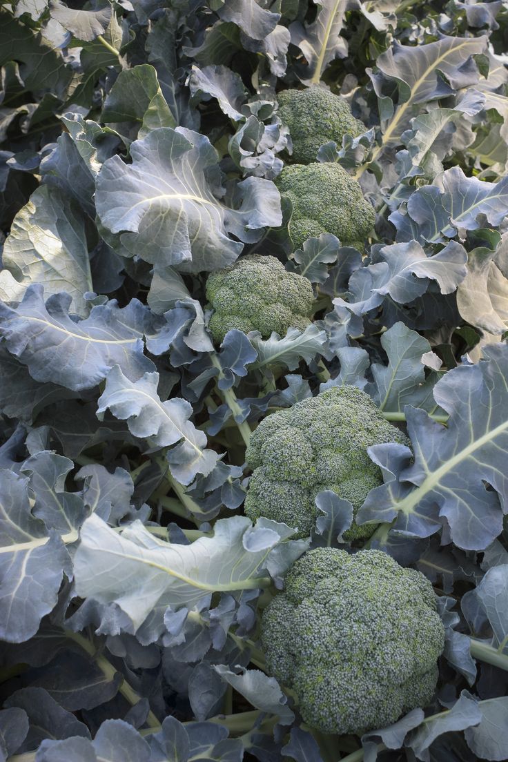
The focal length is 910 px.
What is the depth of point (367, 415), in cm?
93.2
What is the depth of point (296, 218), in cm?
112.6
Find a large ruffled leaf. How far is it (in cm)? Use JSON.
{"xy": [174, 566], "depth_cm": 75.4}
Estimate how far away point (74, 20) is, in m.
1.135
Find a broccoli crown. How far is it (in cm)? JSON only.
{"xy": [354, 639], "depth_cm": 78.9}
